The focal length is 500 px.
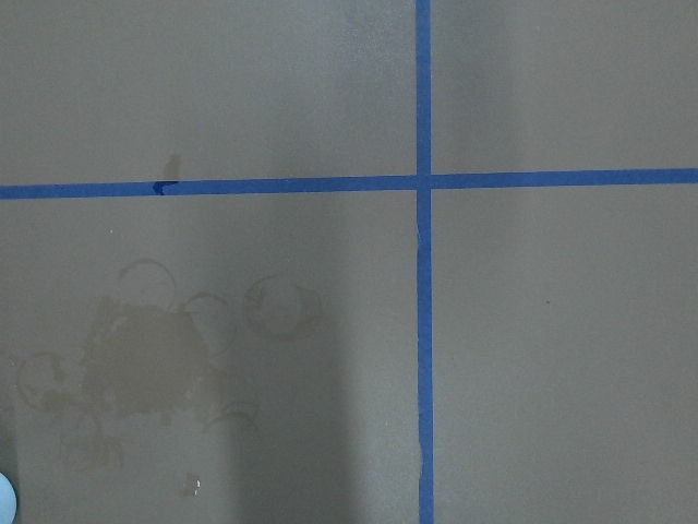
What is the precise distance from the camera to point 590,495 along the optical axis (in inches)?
13.41

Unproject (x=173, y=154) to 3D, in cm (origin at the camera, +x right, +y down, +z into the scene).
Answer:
(-12.6, -7.6, 36.2)

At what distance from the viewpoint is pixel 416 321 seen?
0.349 m

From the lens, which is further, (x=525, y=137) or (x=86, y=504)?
(x=86, y=504)

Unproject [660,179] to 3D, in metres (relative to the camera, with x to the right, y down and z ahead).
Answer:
(0.208, -0.054, 0.335)

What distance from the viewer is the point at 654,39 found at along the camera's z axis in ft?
1.099

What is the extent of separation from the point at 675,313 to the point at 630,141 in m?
0.119

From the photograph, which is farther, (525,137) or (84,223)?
(84,223)

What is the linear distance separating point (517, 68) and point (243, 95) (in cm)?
19.0

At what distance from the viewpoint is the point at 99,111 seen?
366mm

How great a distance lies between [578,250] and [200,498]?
0.318 m

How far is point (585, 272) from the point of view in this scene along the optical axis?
34.0cm

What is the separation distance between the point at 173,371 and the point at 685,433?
35.4 centimetres

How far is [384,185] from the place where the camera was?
350mm

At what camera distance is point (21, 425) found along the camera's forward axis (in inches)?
14.66

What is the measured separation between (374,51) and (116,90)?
0.620 ft

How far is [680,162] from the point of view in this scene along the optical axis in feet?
1.097

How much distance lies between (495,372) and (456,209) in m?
0.115

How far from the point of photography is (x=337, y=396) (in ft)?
1.160

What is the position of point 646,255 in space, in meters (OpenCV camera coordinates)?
(0.199, -0.003, 0.337)
